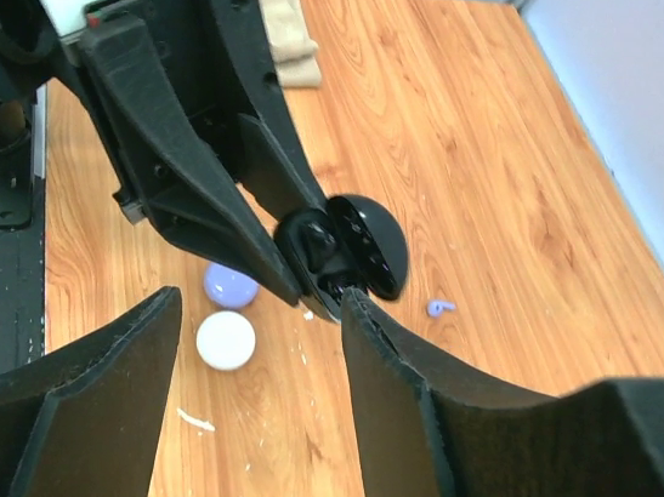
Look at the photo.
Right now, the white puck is 0.258 m from the gripper tips.
